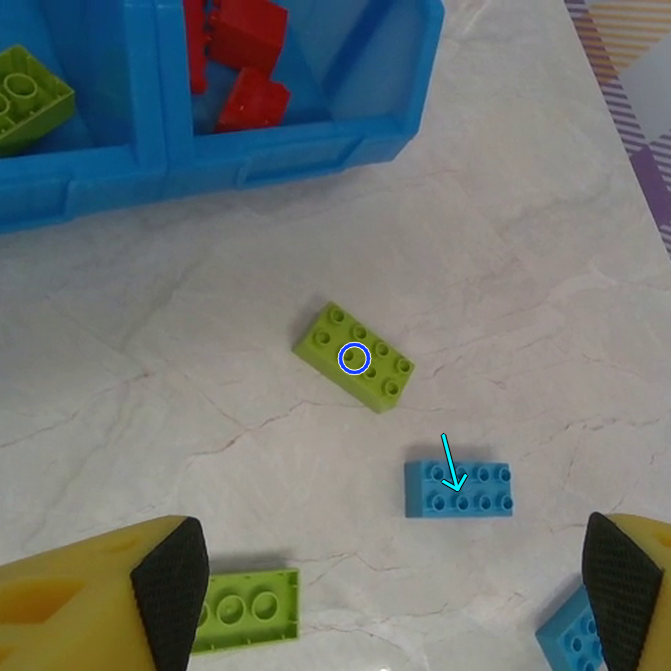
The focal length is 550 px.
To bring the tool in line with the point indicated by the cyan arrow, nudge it right.
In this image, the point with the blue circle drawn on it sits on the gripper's left.
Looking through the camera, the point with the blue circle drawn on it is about 0.304 m away.
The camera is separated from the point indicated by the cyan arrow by 0.314 m.
